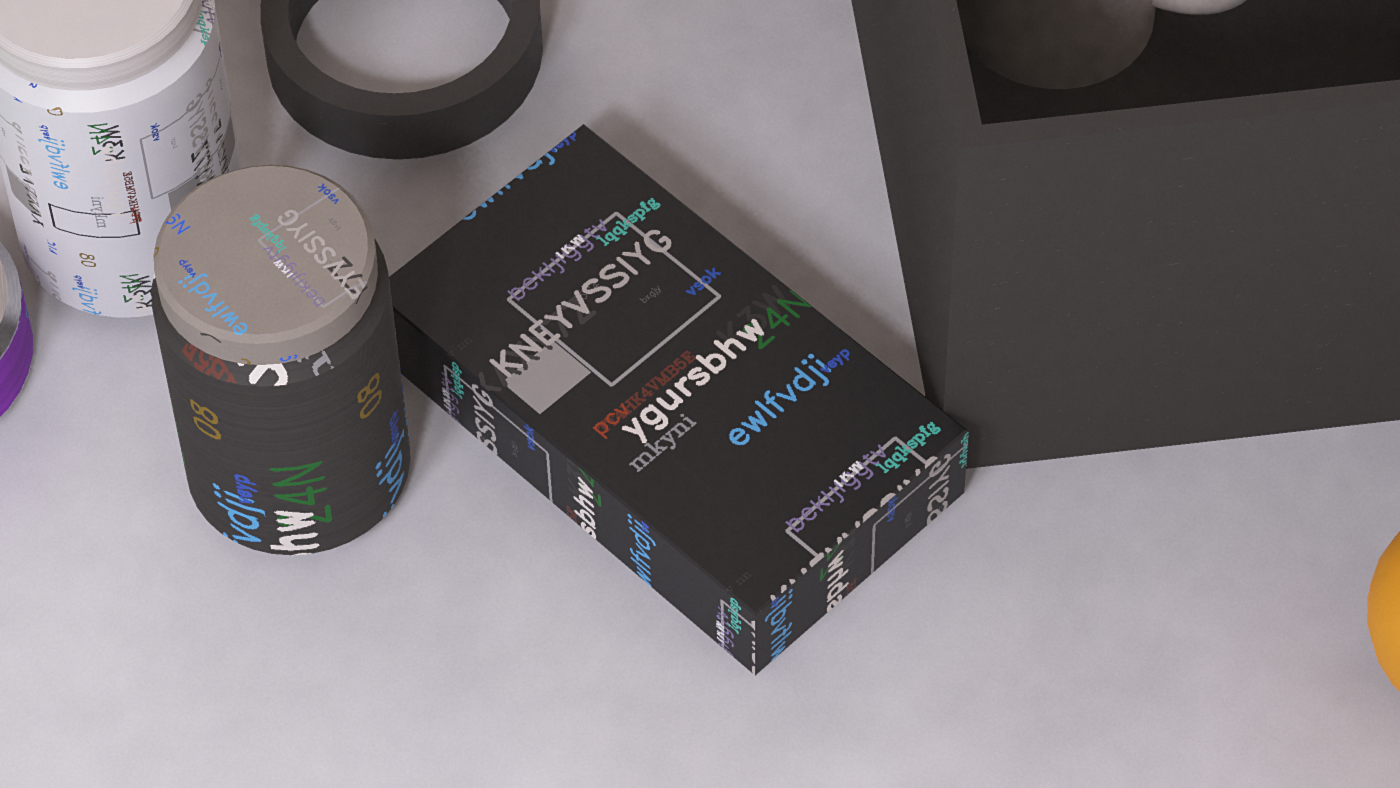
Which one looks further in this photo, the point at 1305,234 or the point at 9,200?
the point at 9,200

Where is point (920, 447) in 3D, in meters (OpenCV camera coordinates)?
(0.069, 0.017, 1.338)

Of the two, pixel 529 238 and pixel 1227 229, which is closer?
pixel 1227 229

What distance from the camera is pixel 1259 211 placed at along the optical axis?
4.201 feet

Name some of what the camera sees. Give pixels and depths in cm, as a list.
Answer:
- jar (281, 359): 127.1 cm

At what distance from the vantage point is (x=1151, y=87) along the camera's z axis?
4.790 feet

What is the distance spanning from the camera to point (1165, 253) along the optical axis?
1.292 meters

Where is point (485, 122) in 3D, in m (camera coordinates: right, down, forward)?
(-0.072, -0.092, 1.450)

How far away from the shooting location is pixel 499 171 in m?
1.447

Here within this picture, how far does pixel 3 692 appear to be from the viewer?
1335mm

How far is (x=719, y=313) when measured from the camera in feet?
4.486

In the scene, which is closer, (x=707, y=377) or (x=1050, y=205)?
(x=1050, y=205)

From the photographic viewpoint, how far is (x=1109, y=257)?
1.290 meters

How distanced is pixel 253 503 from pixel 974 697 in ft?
0.759

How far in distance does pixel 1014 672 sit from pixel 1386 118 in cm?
21.3

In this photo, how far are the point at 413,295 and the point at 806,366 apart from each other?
12.8cm

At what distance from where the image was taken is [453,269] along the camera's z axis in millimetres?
1378

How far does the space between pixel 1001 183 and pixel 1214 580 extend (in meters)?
0.173
